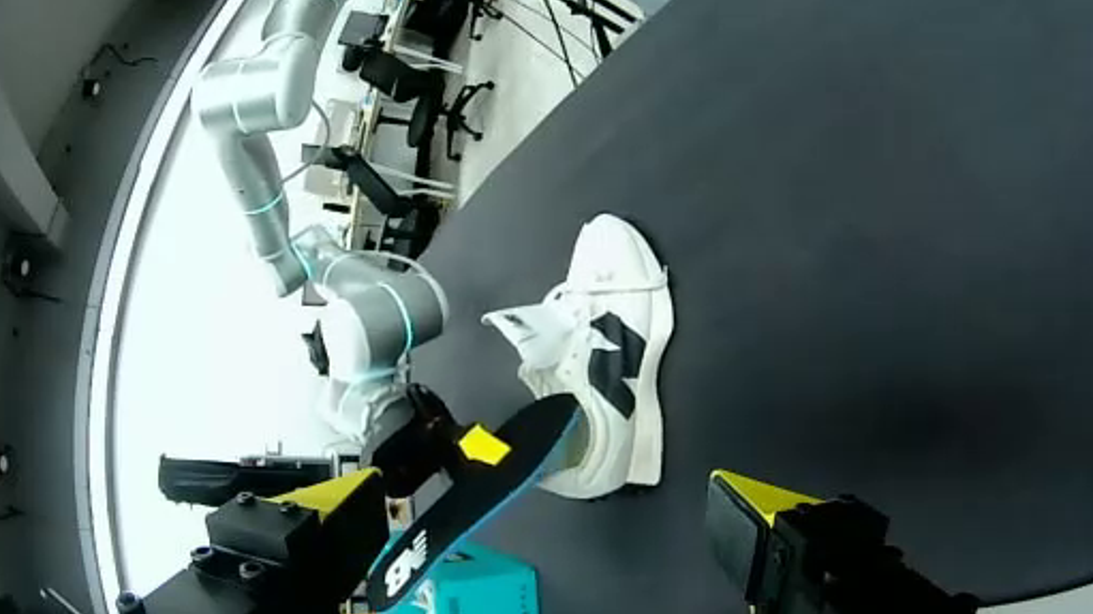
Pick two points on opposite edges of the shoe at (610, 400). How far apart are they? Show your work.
Physical span ≈ 21.7 cm
Edges: (567, 277), (640, 485)
Span in pixels = √((640 - 567)² + (485 - 277)²) = 220 px
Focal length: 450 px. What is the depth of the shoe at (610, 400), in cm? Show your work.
Depth = focal length · physical span / span in pixels = 450 · 21.7 / 220 = 44.4 cm
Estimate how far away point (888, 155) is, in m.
0.257
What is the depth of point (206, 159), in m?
2.811
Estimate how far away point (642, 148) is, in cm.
49.7
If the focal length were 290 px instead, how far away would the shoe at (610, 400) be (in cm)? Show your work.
Depth = focal length · physical span / span in pixels = 290 · 21.7 / 220 = 28.6 cm
